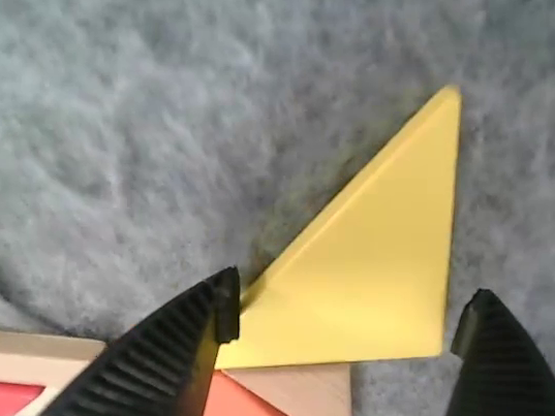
The yellow triangle at x=377, y=260 is how far from the camera?
A: 11.4 cm
B: 17.7 cm
C: 27.5 cm
Answer:
A
The point at x=224, y=17 is how far from the camera?
A: 16.6 cm
B: 26.9 cm
C: 10.3 cm
D: 6.4 cm
Answer:
C
The point at x=28, y=23 is how far from the camera?
A: 5.2 cm
B: 2.6 cm
C: 10.3 cm
D: 20.6 cm
Answer:
C
The point at x=185, y=198 is how far from the camera?
A: 6.3 cm
B: 11.9 cm
C: 3.4 cm
D: 1.8 cm
Answer:
B
The point at x=93, y=162 is how far from the camera?
A: 6.6 cm
B: 11.5 cm
Answer:
B
The point at x=172, y=213 is how far from the camera?
A: 56.4 cm
B: 26.1 cm
C: 12.0 cm
D: 5.6 cm
Answer:
C
